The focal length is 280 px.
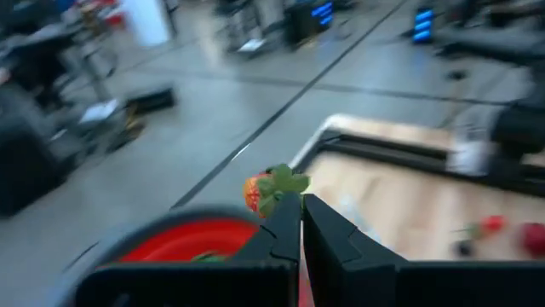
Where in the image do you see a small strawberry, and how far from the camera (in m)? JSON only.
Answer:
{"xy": [259, 189], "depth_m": 0.139}

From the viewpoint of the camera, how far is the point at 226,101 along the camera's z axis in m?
3.138

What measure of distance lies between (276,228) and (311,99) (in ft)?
9.526

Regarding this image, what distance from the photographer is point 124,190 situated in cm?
207.5

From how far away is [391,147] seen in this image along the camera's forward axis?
0.637m

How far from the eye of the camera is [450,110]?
92.11 inches

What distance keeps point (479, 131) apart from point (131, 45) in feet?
19.837

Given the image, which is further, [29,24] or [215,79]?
[215,79]

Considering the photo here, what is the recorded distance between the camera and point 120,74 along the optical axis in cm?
425.6

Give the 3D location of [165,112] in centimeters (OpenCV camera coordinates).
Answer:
(-123.4, -48.9, 310.7)

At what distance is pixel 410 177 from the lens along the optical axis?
1.856 ft

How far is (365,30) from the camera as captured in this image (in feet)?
14.158

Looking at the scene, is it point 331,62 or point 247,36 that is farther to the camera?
point 247,36

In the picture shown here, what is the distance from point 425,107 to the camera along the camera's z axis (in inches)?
96.66

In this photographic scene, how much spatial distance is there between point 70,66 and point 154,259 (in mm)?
3275

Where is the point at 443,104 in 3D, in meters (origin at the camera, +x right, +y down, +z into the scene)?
(1.501, -0.461, 2.439)

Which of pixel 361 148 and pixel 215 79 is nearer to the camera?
pixel 361 148

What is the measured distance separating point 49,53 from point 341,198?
3.067 meters
